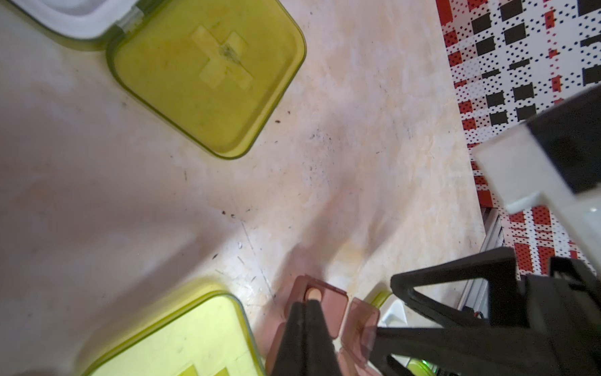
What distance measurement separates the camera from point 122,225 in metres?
0.101

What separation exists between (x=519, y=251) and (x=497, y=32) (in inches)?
15.30

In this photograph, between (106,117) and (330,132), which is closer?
(106,117)

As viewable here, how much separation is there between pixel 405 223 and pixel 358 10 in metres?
0.197

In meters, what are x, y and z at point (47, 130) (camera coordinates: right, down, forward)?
(-0.097, -0.021, 0.088)

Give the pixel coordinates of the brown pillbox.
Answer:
(330,300)

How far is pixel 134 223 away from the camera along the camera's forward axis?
10.4 centimetres

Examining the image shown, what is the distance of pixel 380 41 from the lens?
0.217m

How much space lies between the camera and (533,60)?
1.018 ft

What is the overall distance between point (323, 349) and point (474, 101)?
46.3 centimetres

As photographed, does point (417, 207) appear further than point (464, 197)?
No

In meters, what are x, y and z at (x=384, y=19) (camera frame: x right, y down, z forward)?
(0.084, -0.156, 0.222)

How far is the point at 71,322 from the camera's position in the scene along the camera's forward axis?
0.092m

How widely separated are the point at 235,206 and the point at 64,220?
7.0 cm

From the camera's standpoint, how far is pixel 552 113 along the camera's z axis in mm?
81

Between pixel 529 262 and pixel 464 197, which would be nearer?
pixel 464 197

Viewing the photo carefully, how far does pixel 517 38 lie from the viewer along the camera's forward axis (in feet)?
1.017

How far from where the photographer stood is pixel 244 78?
0.134 m
